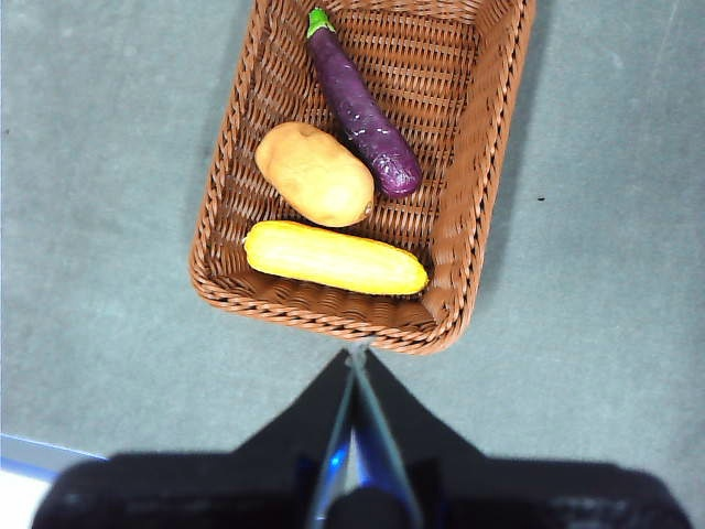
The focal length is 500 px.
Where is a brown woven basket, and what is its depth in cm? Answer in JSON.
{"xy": [491, 165], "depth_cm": 32.5}
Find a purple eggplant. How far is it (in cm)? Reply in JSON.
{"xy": [362, 109], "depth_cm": 34.8}
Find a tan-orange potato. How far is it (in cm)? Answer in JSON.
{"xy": [315, 172], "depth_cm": 32.5}
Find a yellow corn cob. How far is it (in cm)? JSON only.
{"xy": [335, 258], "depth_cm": 33.9}
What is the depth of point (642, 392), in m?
0.357
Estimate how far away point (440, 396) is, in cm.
37.1
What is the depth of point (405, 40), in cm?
39.9
